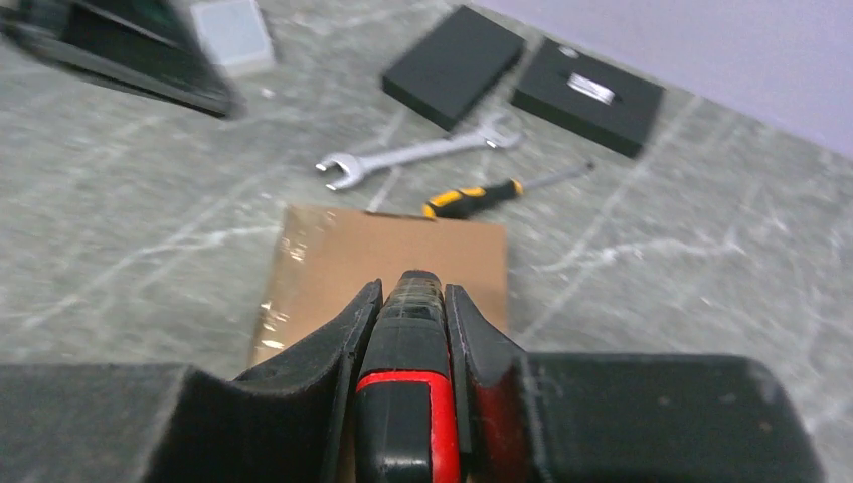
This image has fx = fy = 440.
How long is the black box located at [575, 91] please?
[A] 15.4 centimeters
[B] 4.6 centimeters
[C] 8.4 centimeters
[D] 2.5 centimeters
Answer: [A]
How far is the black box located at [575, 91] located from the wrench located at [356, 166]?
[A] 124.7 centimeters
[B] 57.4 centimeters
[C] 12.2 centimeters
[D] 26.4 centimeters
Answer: [D]
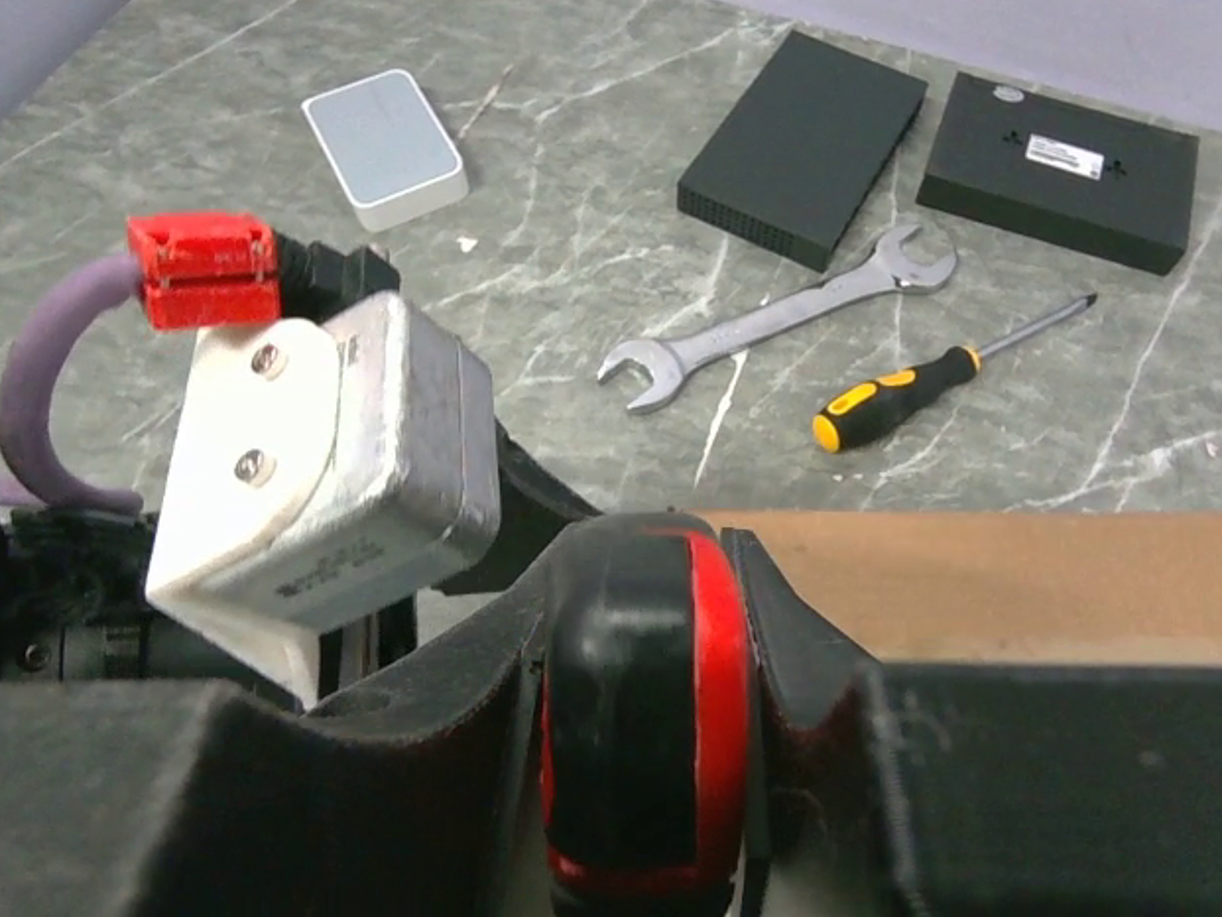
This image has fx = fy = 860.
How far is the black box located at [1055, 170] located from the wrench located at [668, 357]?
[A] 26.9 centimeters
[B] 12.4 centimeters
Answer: [A]
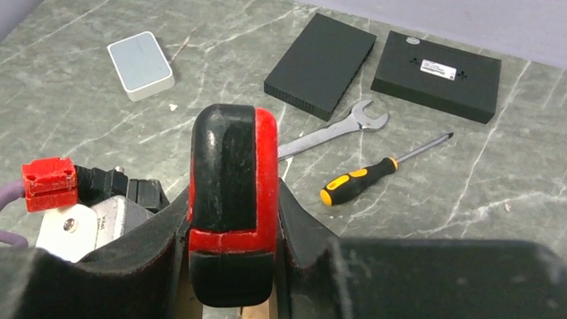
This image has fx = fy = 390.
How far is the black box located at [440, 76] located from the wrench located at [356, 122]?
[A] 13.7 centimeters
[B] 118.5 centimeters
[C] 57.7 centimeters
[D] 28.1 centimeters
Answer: [A]
